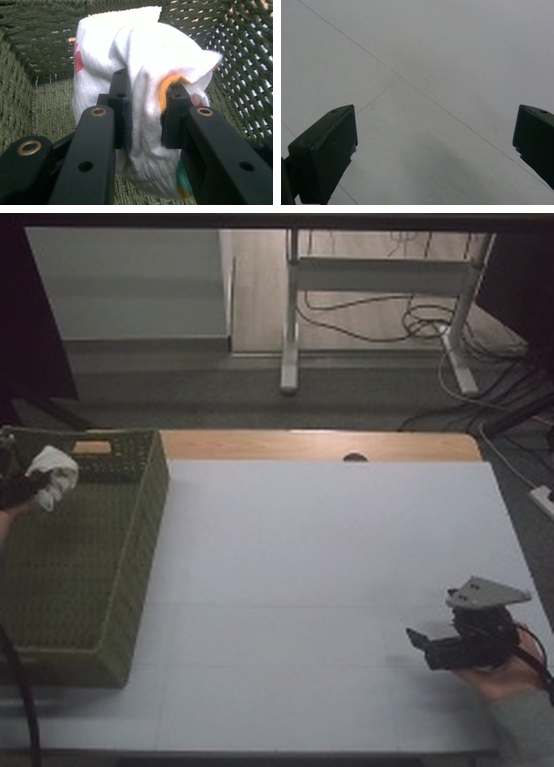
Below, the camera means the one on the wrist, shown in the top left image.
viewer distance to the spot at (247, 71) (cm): 21.3
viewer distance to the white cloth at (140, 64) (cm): 10.0
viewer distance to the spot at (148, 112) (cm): 9.1
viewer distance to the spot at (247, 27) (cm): 20.3
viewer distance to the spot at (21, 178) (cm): 4.9
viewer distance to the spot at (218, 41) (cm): 25.3
